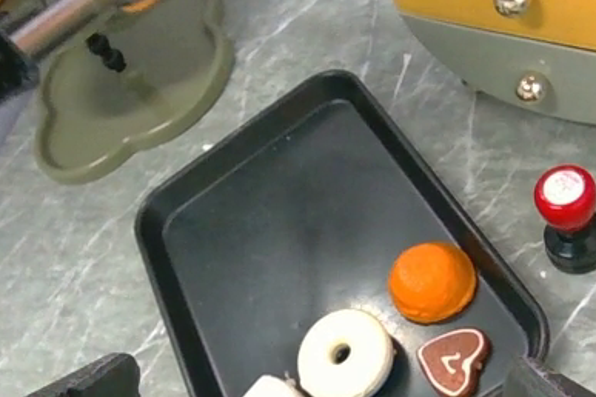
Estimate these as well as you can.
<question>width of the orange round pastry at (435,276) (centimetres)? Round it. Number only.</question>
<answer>6</answer>
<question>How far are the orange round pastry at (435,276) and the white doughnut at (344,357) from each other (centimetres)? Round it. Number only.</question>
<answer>8</answer>
